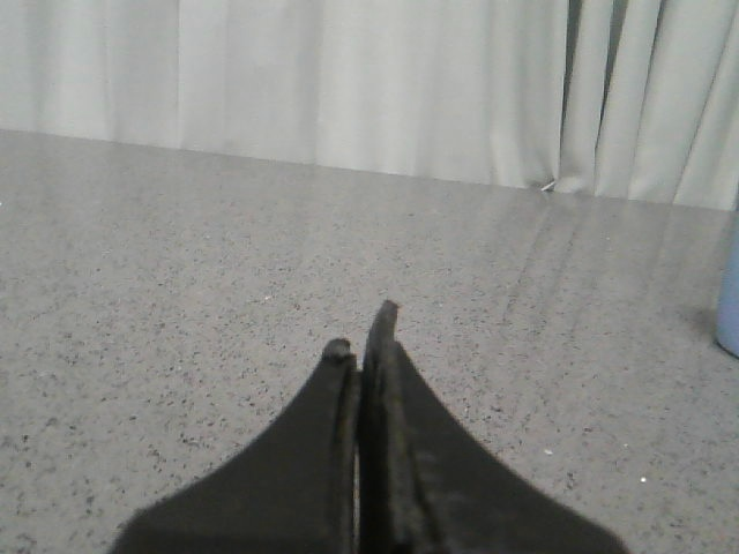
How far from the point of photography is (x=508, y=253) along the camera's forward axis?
543mm

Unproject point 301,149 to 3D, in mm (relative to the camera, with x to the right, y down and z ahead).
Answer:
(-94, -140, 780)

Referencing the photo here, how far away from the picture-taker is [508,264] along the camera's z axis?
51.3 cm

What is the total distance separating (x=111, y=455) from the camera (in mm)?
243

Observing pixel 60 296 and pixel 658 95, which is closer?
pixel 60 296

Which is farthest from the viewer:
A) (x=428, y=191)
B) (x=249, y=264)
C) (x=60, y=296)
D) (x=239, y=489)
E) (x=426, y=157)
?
(x=426, y=157)

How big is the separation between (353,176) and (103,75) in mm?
345

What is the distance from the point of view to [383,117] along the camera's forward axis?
2.508 feet

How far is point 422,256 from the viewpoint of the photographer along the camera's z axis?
506mm

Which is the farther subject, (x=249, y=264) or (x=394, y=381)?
(x=249, y=264)

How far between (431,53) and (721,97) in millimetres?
399

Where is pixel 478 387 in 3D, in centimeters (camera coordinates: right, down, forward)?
(6.2, 7.7, 32.4)

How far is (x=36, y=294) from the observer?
0.364m

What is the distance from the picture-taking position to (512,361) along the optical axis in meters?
0.354

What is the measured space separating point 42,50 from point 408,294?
60.3 cm

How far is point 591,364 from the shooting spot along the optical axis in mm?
364

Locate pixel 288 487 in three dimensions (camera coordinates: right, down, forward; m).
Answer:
(-0.009, 0.027, 0.065)

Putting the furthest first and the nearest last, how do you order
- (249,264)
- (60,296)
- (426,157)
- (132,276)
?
1. (426,157)
2. (249,264)
3. (132,276)
4. (60,296)

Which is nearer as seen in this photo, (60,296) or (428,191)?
(60,296)

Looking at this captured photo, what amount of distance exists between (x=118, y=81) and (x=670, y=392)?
0.710 metres

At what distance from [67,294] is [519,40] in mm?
607

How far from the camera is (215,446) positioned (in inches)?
10.06

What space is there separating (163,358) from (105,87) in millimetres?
555
